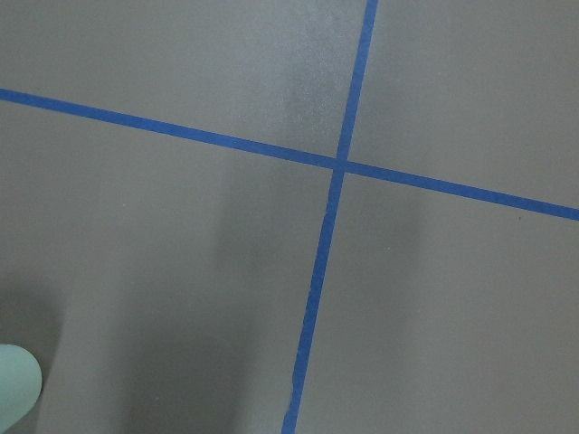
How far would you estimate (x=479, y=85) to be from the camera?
15.16 inches

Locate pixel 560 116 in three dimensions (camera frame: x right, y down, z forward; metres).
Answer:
(0.250, -0.092, 0.384)

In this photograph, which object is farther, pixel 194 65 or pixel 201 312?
pixel 194 65

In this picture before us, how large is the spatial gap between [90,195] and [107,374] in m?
0.146

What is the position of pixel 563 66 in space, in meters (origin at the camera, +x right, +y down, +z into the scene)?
(0.259, -0.141, 0.393)

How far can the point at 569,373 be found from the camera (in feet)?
1.138

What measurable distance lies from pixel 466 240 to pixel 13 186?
0.387 metres

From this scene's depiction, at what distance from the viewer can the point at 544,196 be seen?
371 mm

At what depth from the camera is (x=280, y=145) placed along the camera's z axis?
1.203 feet

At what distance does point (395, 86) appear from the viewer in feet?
1.249

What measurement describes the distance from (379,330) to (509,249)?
13.5 cm

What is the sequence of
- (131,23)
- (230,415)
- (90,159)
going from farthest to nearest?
(131,23), (90,159), (230,415)

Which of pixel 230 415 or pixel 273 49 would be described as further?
pixel 273 49

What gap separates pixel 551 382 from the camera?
1.132 feet

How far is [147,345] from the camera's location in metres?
0.333

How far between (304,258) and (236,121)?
0.439 feet

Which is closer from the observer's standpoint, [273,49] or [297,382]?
[297,382]

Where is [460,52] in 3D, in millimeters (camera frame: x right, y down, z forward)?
(159, -152, 390)

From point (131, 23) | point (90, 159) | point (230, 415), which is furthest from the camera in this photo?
point (131, 23)

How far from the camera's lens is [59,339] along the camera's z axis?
13.00 inches

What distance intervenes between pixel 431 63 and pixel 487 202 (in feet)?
0.450

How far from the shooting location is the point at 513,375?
0.344 metres

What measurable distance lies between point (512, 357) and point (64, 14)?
0.493 metres
